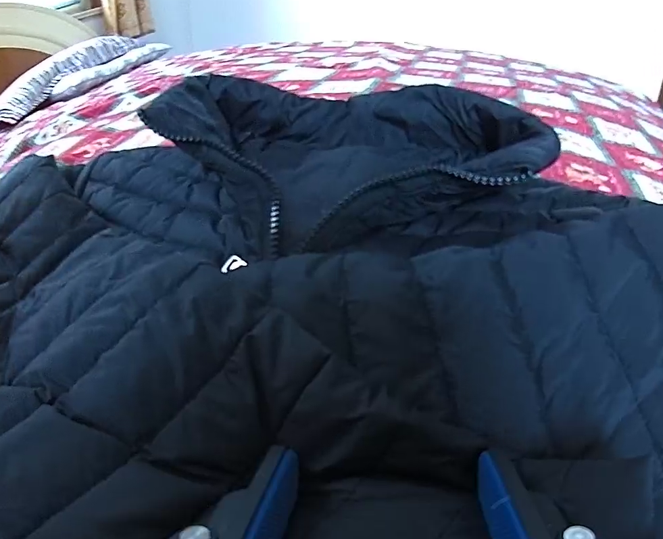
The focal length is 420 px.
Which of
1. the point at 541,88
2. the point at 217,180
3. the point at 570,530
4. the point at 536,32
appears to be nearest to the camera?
the point at 570,530

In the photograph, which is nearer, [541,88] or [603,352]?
[603,352]

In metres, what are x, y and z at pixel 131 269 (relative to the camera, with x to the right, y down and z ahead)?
(-0.082, -0.003, 0.156)

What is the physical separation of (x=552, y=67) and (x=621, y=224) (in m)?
0.86

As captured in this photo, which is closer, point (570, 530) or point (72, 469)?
point (570, 530)

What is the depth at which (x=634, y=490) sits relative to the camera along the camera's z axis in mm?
69

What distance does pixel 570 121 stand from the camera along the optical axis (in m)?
0.40

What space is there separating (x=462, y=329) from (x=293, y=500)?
0.07m

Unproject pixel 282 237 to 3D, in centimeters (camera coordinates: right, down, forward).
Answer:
(-2.1, -1.4, 17.4)

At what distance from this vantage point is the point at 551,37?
1.38 m

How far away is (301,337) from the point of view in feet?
0.38

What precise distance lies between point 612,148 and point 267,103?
332mm

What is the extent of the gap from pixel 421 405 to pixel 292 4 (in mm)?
1999

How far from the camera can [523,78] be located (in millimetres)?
595

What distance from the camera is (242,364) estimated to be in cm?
11.1

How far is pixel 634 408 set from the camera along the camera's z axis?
87 millimetres

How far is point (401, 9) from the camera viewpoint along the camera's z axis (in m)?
1.52

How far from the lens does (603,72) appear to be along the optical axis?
4.468 feet

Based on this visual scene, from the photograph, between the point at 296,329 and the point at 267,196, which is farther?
the point at 267,196

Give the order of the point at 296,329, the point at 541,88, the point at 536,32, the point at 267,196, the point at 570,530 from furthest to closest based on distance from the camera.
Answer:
1. the point at 536,32
2. the point at 541,88
3. the point at 267,196
4. the point at 296,329
5. the point at 570,530

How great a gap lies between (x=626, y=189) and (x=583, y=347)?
24.8 centimetres

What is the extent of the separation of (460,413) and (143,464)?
0.09 metres

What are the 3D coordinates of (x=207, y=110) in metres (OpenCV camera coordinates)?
(-0.073, -0.094, 0.222)
